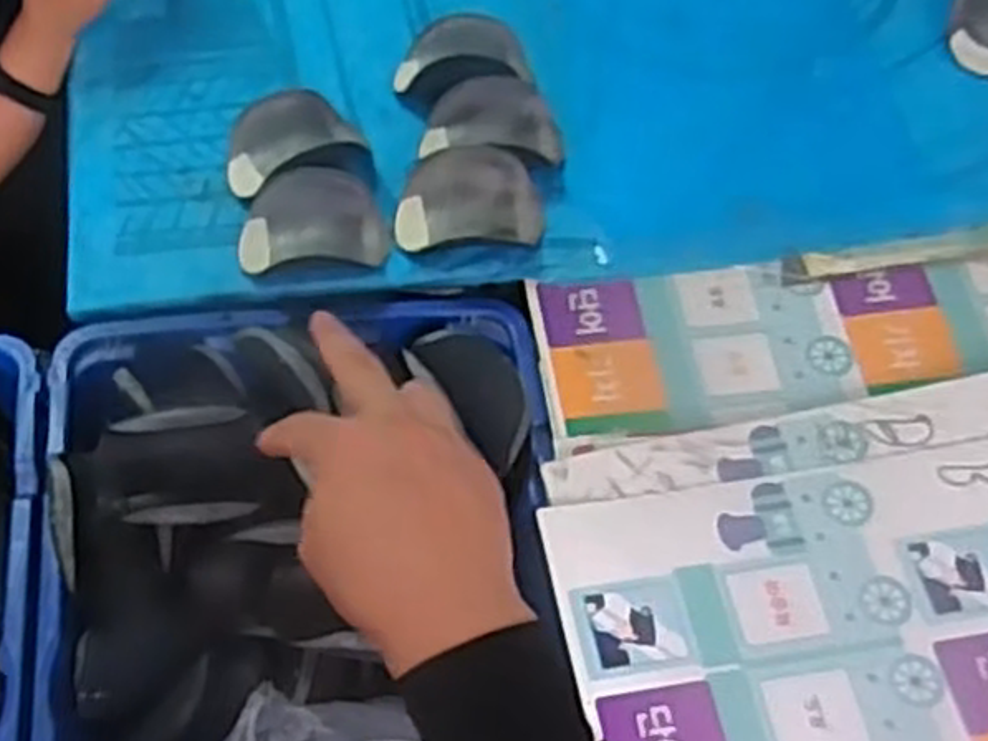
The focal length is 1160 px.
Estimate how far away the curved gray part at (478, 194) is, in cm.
106.7
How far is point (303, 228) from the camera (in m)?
1.06
